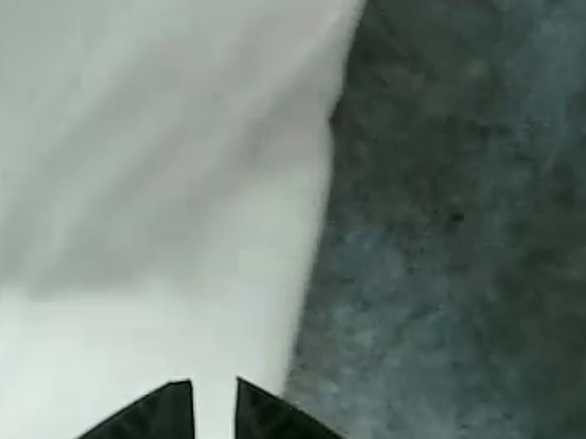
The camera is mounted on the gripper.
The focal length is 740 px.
Using depth, how far is the spot at (411, 119) from the white shirt at (10, 160)? Reply in plain English.
=> As the crow flies, the spot at (411, 119) to the white shirt at (10, 160) is 8.1 cm.
Depth to the spot at (411, 119), please. Reply in plain English.
=> From where the picture was taken, the spot at (411, 119) is about 15.4 cm away.
How far off is the white shirt at (10, 160) from whoever took this picture? Reply in plain English.
=> Seen from the camera, the white shirt at (10, 160) lies at a depth of 14.6 cm.
